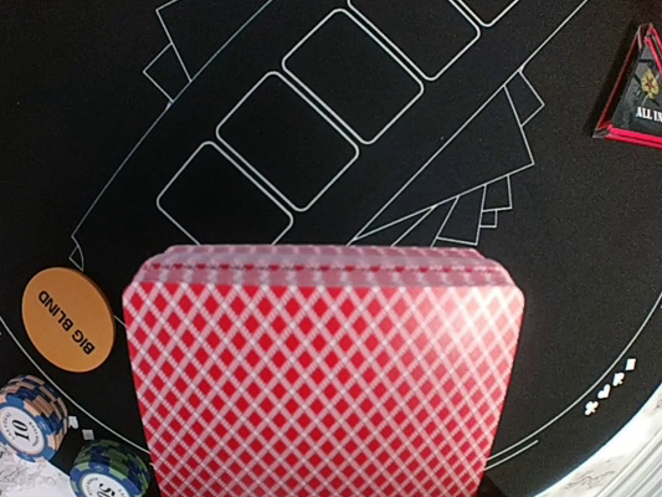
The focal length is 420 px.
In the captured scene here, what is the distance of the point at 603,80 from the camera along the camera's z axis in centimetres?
15.2

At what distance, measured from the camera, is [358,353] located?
0.060 m

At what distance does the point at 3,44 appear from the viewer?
13.1 cm

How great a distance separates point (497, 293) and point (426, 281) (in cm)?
1.2

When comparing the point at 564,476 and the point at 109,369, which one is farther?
the point at 564,476

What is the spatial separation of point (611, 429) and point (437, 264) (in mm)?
220

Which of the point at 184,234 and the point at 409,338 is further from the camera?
the point at 184,234

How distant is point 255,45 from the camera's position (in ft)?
0.468

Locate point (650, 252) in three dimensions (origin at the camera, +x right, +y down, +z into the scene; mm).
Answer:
(163, 0, 171)

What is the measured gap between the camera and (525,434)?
0.616 feet

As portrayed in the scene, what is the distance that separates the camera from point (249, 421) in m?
0.061

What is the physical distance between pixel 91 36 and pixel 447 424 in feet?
0.585

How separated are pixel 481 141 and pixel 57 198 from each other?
0.174 meters

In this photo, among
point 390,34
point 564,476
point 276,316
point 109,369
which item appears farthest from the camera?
point 564,476

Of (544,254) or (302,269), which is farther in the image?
(544,254)

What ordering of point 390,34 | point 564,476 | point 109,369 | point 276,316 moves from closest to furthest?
point 276,316 < point 390,34 < point 109,369 < point 564,476

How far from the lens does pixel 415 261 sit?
0.068 m

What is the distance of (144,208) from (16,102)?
0.079m

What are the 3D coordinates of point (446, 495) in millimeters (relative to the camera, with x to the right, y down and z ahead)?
(22, 46, 67)

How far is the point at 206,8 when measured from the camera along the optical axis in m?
0.138

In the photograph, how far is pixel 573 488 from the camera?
0.205m

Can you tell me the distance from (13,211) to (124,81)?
3.02 inches

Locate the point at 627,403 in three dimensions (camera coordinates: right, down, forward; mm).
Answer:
(174, 87, 190)
